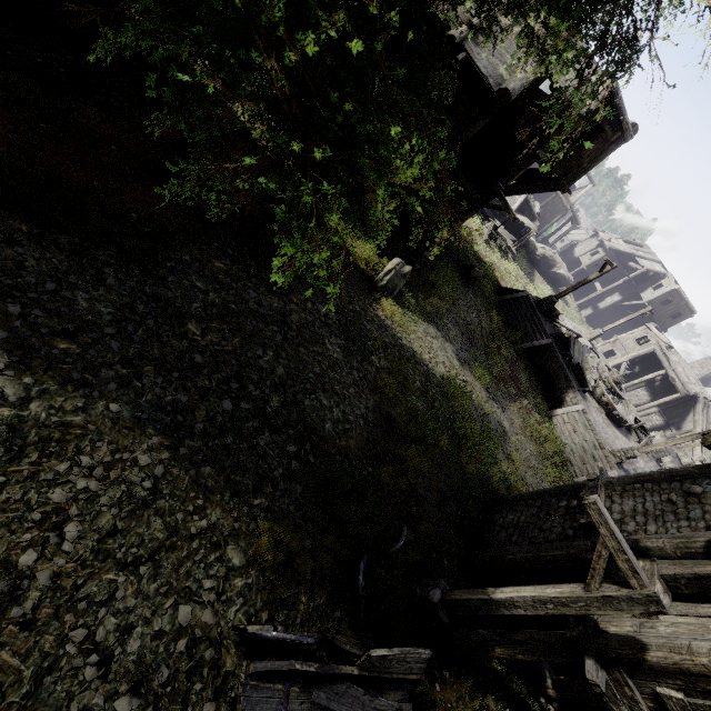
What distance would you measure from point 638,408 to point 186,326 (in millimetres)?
38589

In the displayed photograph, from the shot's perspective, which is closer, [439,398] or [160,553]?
[160,553]

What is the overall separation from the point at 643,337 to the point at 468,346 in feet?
86.0

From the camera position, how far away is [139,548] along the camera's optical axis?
475 centimetres

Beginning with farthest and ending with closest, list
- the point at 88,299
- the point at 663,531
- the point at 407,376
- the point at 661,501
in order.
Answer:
the point at 407,376, the point at 661,501, the point at 663,531, the point at 88,299

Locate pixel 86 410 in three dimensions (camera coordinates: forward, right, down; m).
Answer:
(5.18, -3.93, 0.80)

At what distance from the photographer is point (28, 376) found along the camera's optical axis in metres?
4.94

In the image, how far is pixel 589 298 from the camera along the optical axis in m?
41.8

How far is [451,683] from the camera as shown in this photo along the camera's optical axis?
23.1 ft

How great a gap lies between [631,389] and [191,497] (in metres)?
41.1

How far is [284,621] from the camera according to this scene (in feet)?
18.1

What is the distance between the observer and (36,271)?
574cm

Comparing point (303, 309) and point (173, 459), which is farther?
point (303, 309)

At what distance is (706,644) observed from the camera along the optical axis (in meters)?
4.96

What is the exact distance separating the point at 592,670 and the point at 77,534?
7.74 meters

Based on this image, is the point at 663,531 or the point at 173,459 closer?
the point at 173,459

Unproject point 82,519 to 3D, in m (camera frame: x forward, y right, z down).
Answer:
(4.50, -3.46, 2.08)

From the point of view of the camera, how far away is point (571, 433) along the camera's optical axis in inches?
769

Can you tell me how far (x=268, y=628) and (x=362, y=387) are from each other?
625 centimetres

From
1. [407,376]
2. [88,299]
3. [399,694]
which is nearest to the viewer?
[399,694]

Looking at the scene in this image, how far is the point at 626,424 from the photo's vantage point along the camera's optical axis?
23062 mm

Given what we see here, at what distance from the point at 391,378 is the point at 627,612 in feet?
23.5

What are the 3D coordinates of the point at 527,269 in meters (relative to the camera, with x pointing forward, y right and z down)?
(34.62, 16.72, -8.39)
